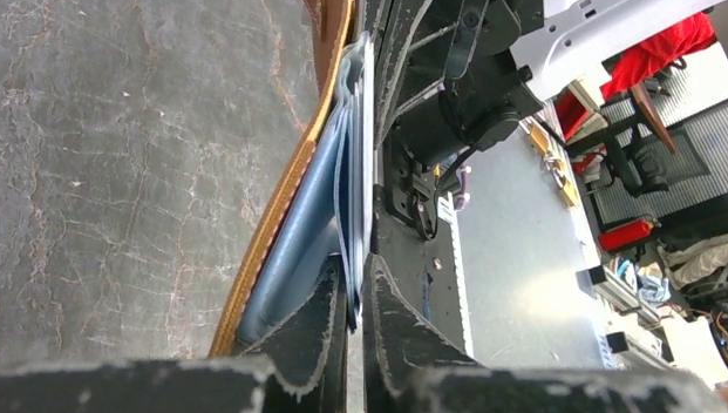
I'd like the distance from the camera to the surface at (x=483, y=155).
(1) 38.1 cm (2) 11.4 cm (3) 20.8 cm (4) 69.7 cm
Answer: 4
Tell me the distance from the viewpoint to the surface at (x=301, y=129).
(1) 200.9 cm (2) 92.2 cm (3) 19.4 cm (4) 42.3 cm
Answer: 4
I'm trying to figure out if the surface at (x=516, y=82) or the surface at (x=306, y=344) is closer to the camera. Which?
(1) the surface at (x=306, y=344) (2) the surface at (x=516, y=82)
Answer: 1
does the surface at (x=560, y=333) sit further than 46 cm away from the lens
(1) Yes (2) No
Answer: 1
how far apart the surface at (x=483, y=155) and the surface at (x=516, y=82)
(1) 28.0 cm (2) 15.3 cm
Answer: 1
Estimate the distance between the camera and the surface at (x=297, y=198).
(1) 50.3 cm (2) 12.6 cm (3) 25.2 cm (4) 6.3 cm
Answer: 2
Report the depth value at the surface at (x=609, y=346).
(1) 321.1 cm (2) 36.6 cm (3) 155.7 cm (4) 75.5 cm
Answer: 4
